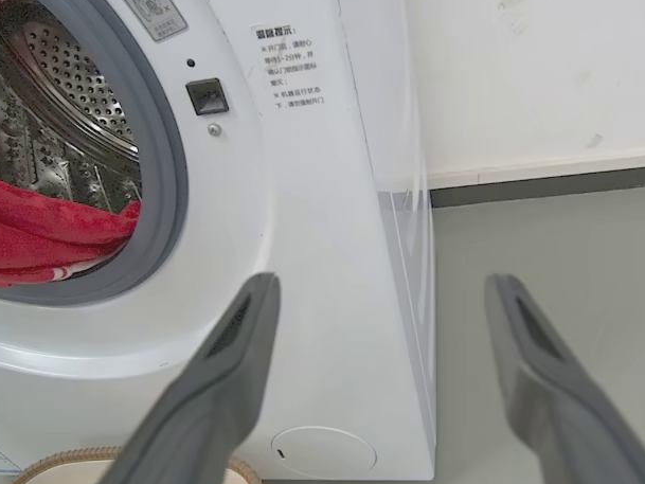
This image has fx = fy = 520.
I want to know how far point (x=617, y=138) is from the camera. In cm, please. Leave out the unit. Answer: 88.0
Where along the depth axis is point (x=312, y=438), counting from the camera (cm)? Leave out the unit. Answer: 54.4
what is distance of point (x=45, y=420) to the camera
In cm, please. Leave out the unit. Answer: 60.4
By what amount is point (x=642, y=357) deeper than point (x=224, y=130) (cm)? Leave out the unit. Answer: 28.6
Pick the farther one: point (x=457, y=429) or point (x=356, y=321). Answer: point (x=457, y=429)
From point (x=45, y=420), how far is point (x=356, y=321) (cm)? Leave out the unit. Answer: 40.7
